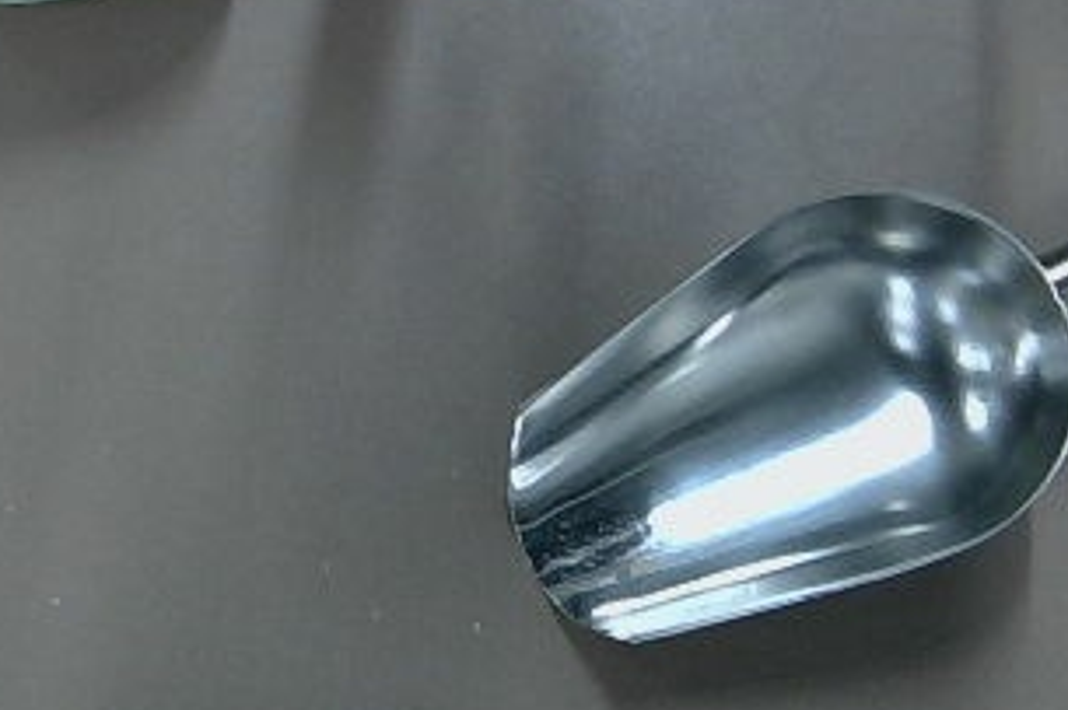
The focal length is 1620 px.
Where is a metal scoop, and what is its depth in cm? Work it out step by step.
Location: (842, 403)
Endpoints: (916, 197), (1011, 519)
Span in the image = √((1011 − 916)² + (519 − 197)²) = 336 px
Actual span ≈ 8.4 cm
Distance = focal length × actual span / span in the image = 1620 × 8.4 / 336 = 40.5 cm
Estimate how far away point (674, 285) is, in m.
0.456
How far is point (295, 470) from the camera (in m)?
0.445
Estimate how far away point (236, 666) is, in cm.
42.9
